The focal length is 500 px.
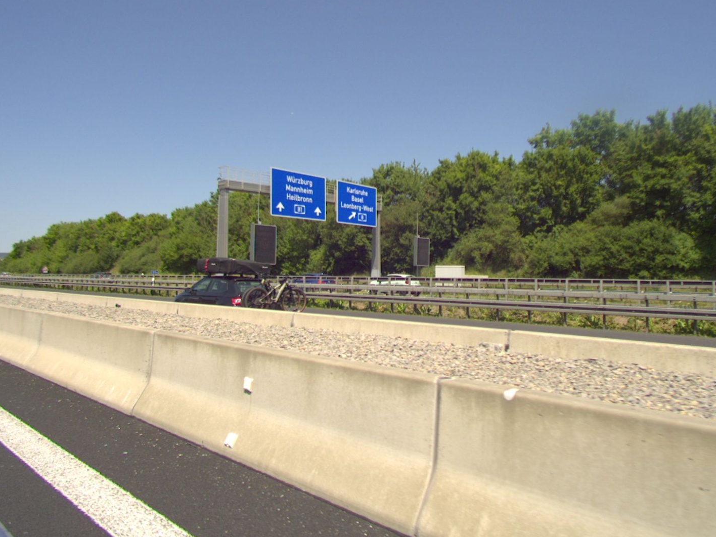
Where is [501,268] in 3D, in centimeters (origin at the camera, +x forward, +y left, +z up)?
(4306, -1233, 3)

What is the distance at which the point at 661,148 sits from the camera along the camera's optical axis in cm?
3574

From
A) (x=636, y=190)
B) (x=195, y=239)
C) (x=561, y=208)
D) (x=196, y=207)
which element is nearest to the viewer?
(x=636, y=190)

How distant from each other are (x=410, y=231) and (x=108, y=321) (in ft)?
140

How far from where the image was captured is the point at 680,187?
33505 millimetres

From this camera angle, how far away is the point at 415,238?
43639mm

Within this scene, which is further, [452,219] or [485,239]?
[452,219]

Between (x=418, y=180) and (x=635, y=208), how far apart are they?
2137 cm

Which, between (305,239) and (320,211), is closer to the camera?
(320,211)

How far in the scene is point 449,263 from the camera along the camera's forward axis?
47.6 m

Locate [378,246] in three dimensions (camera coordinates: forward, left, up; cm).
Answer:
(4657, -189, 197)

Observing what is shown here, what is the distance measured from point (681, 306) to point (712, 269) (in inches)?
773

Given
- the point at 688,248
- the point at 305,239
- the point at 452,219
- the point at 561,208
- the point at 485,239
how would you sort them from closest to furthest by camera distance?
the point at 688,248 → the point at 561,208 → the point at 485,239 → the point at 452,219 → the point at 305,239

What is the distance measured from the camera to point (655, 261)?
33.9m

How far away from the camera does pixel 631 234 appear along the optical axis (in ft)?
115

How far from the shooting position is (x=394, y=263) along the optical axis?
49.4 meters

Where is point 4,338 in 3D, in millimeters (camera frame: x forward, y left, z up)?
(8619, 5904, -1139)

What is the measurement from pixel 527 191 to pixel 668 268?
42.6ft

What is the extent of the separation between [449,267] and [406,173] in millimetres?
16059

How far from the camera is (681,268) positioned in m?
33.6

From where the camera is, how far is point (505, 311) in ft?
70.4

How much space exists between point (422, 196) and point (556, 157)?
1363cm

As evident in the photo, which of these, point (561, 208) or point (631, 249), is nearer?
point (631, 249)
